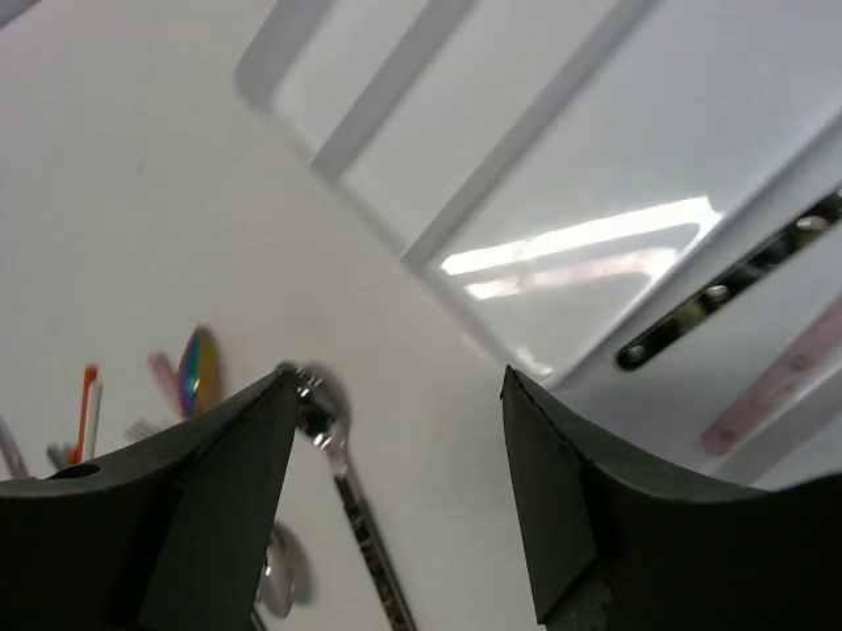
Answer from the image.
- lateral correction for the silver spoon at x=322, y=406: Left.
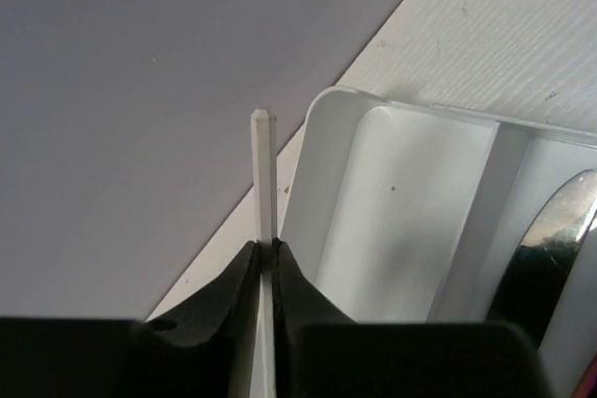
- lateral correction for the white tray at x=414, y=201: Right.
